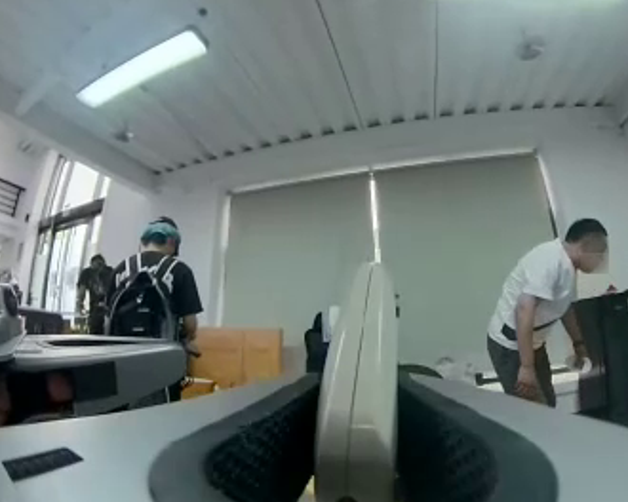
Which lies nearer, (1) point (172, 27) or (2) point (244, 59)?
(1) point (172, 27)

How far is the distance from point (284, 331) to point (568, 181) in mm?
3612

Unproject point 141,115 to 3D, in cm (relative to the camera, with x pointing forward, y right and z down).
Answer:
(285.6, -197.2, -148.3)

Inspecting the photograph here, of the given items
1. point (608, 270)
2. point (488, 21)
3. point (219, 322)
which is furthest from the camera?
point (219, 322)

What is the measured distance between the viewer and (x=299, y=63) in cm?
226.2

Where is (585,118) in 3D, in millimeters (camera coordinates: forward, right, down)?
(2236, 3065, -1502)

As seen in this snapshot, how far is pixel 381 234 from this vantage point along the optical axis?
313.1 cm

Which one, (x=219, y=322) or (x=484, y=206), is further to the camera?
(x=219, y=322)

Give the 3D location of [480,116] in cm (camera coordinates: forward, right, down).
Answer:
(270.9, 185.2, -151.7)

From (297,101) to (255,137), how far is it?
2.739 feet

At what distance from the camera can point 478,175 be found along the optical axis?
282.3 cm

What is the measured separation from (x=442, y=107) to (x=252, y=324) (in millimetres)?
3345

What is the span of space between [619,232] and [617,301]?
1.005 m

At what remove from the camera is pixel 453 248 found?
282.2 centimetres

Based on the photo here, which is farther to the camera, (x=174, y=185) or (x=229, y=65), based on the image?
(x=174, y=185)

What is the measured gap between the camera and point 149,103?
2.692m

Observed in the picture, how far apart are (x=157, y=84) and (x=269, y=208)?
1919 millimetres

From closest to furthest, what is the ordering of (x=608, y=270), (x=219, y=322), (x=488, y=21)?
(x=488, y=21)
(x=608, y=270)
(x=219, y=322)

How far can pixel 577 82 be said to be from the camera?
6.439 ft

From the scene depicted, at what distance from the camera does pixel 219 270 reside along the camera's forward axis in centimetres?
375.9

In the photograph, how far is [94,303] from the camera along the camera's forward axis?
10.598 ft

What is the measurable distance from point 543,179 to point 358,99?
7.352 ft

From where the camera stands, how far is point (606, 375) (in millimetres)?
1495
